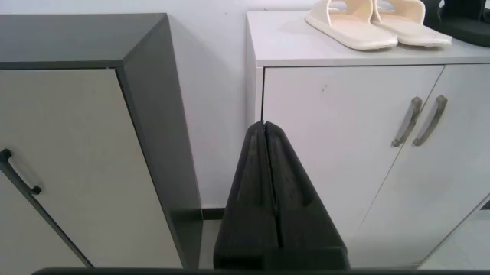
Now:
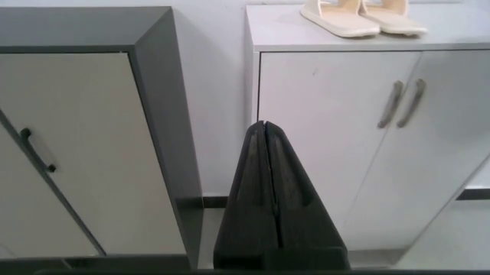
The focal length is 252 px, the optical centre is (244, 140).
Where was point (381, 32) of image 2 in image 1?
[398, 44]
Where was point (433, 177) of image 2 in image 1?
[449, 195]
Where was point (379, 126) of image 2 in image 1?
[393, 144]
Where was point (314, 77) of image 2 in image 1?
[323, 94]
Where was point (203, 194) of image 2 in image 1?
[202, 206]
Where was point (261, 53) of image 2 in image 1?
[265, 68]
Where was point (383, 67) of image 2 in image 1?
[401, 83]
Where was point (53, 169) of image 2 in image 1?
[38, 191]
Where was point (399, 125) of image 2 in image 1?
[415, 143]
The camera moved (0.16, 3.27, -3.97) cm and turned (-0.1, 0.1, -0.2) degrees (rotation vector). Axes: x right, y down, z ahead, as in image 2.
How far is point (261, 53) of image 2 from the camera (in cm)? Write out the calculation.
Same point in image 1: (265, 68)
Lens distortion: small
Without the rotation = (265, 68) rotated by (0.1, -0.1, 0.2) degrees = (265, 68)
Shift in y = 68 - 53 = 15 px
Pixels from centre = 68 - 140 = -72 px
Depth = (focal length * move down - pixels from centre * move ahead) / shift = (252 * 3.27 - (-72) * (-3.97)) / 15 = (824.04 - 285.84) / 15 = 538.2 / 15 = 35.9 cm
